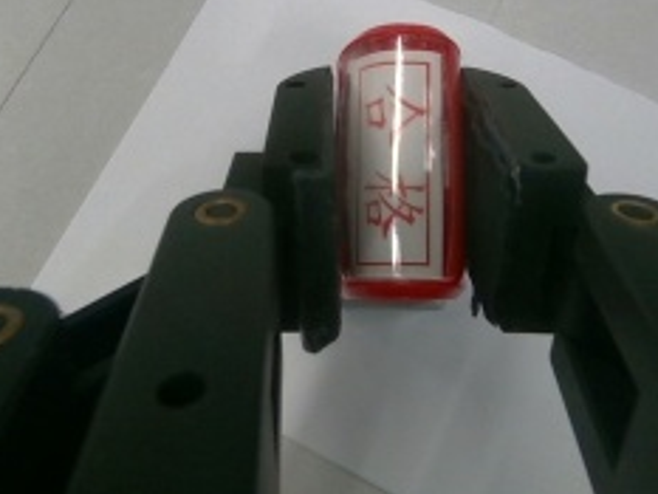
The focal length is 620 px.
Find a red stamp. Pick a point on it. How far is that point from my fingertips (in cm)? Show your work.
Where the fingertips would meet: pixel (380, 154), depth ≈ 10.8 cm
Red stamp: pixel (399, 165), depth ≈ 10.4 cm
Ahead = object depth − fingertip depth = 10.4 − 10.8 = -0.4 cm
Right of the fingertips ≈ 0.3 cm
Down from the fingertips ≈ 0.2 cm
Total distance = √(ahead² + right² + down²) = √((-0.4)² + 0.3² + 0.2²) = 0.5 cm
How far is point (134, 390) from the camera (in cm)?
5.3
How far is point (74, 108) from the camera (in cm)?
14.1
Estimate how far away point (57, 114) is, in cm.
14.1
